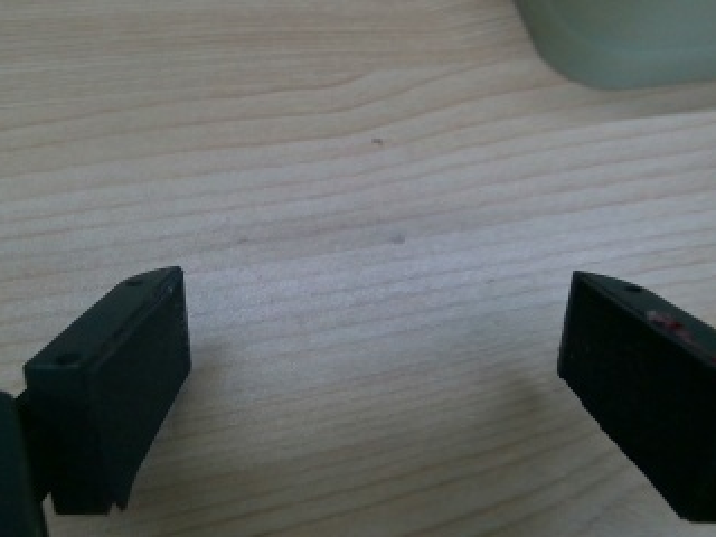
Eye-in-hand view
Could you tell me how far apart the green dish at (x=658, y=43) and pixel (x=513, y=157) really are in m? Number only.
0.05

depth of pixel (x=388, y=218) relative to pixel (x=63, y=455), how much more
(in m) Number only.
0.06

Depth reading at the green dish at (x=658, y=43) in m? Number only.
0.14

Please tell me the depth of pixel (x=551, y=269) as seen from the camera. (in m) Number only.
0.12

How far is pixel (x=68, y=390) from where the picture was taken in m? Number only.
0.06

Need depth of pixel (x=112, y=177) from the camera. (in m) Number only.
0.12

I'm wondering how far pixel (x=112, y=177) is from pixel (x=63, y=455). (in m) Number only.
0.08

Quick one: depth of pixel (x=191, y=267) in m? Number only.
0.11

